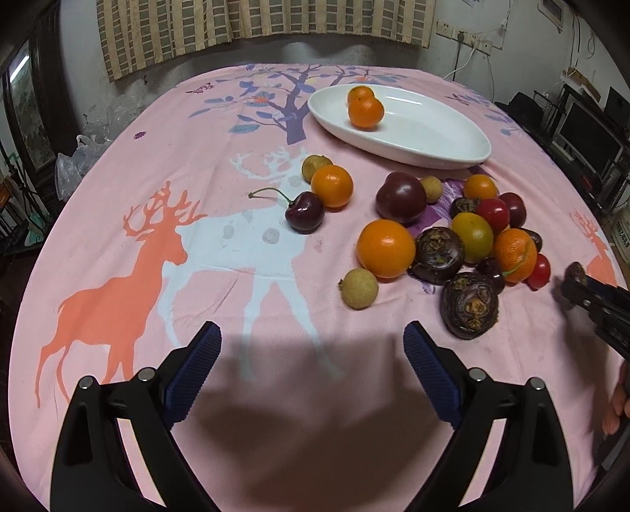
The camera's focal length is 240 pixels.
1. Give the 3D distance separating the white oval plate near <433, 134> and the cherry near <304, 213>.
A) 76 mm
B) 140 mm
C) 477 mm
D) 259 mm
D) 259 mm
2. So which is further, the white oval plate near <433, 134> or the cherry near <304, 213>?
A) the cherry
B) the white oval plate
B) the white oval plate
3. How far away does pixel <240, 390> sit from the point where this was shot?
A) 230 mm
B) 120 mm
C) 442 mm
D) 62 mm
B) 120 mm
